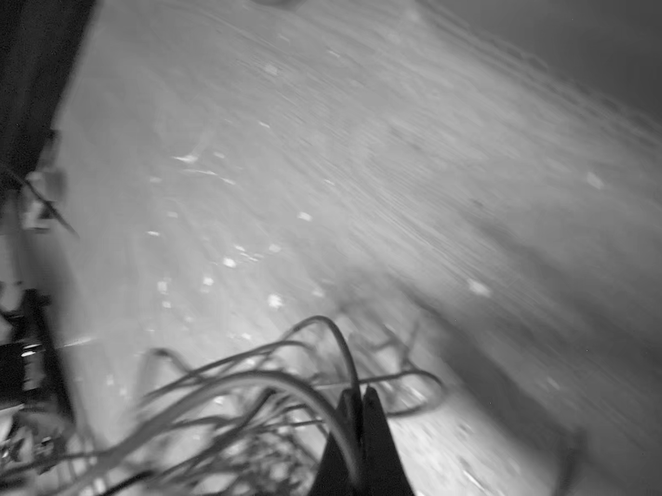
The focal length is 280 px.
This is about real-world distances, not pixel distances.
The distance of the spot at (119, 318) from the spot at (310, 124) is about 252 mm.
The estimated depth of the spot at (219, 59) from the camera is 234 mm.
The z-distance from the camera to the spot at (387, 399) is 133 mm.
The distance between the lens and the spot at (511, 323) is 107 mm.
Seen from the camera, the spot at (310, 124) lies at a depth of 176 mm.
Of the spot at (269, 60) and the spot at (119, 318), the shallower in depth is the spot at (269, 60).
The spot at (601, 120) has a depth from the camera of 94 mm.
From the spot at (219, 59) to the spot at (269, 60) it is 60 mm.
